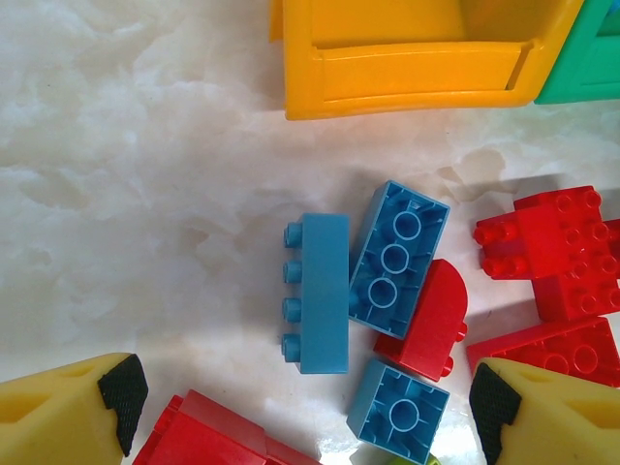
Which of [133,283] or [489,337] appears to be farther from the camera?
[489,337]

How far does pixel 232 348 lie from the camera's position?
0.571 feet

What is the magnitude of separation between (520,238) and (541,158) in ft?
0.226

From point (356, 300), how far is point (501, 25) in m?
0.152

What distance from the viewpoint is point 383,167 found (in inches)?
7.70

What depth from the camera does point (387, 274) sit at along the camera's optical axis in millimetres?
173

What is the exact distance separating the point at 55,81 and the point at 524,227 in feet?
0.743

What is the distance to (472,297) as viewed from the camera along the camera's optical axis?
19.3cm

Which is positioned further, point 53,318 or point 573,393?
point 53,318

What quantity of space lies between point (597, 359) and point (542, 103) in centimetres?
12.4

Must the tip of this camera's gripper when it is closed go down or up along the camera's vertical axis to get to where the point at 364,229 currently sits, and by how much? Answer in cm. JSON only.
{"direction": "up", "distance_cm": 3.7}

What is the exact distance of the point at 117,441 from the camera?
8.4 cm

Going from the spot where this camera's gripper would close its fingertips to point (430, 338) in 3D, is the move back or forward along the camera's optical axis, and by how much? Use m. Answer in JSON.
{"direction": "forward", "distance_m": 0.061}

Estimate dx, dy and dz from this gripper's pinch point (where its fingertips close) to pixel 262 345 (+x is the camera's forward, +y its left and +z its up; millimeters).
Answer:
(82, 20, -16)

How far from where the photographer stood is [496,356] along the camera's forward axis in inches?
6.69

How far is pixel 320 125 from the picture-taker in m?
0.194

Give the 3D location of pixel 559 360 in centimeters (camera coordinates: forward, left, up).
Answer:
(17.4, -11.8, -5.8)

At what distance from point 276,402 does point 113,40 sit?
190 millimetres

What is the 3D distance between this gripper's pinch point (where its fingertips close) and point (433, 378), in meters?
0.082

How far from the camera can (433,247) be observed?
168 mm

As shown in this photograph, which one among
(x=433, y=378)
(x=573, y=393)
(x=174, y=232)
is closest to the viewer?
(x=573, y=393)

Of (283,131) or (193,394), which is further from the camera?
(283,131)

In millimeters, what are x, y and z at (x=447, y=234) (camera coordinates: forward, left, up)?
(196, -74, 0)

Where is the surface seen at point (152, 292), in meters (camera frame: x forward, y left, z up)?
(0.172, 0.068, -0.026)

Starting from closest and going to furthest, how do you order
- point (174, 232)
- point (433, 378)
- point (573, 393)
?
point (573, 393), point (433, 378), point (174, 232)

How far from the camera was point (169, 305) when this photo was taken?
17.2cm

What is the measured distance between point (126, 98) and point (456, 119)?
0.170 metres
